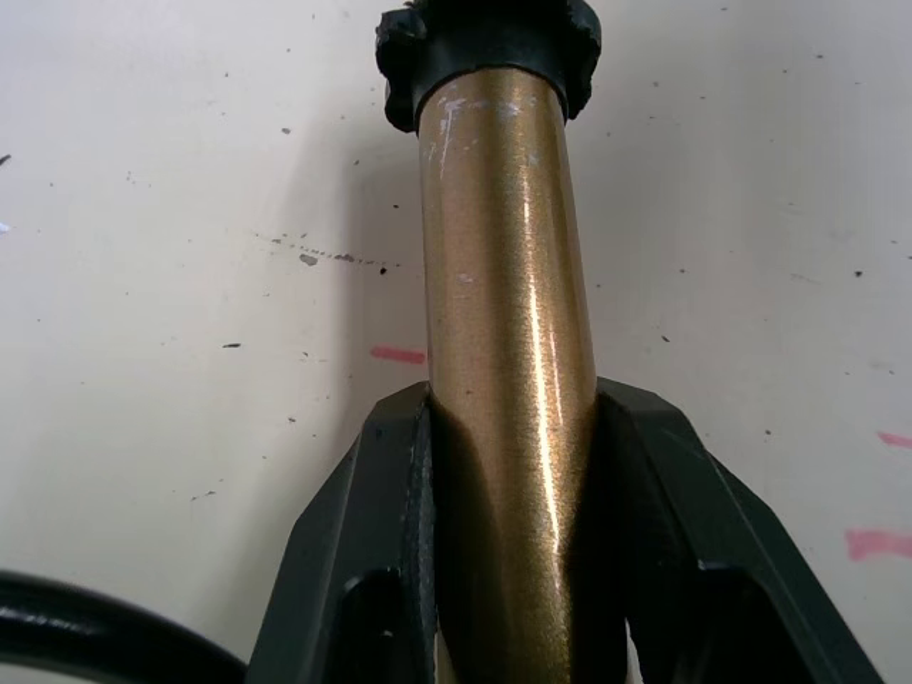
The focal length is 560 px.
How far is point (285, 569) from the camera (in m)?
0.061
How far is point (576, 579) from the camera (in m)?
0.070
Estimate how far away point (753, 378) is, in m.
0.115
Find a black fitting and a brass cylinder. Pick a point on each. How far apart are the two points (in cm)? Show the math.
Black fitting: pixel (432, 42), depth ≈ 9.3 cm
Brass cylinder: pixel (508, 321), depth ≈ 8.0 cm
Offset in the image plane ≈ 4.8 cm
Depth offset = 9.3 - 8.0 = 1.3 cm
Straight-line distance = √(offset in the image plane² + depth offset²) = √(4.8² + 1.3²) = 5.0 cm
